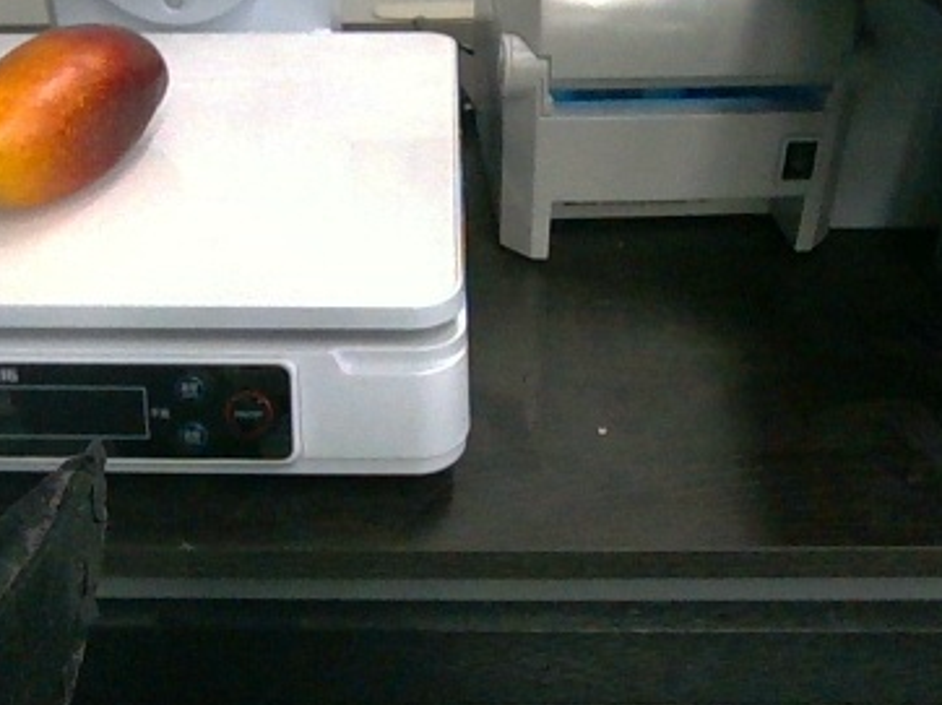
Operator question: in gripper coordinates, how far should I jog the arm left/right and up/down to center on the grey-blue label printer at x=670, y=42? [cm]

right 10.2 centimetres, then down 9.8 centimetres

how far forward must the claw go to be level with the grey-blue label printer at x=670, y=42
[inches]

about 16.1 inches

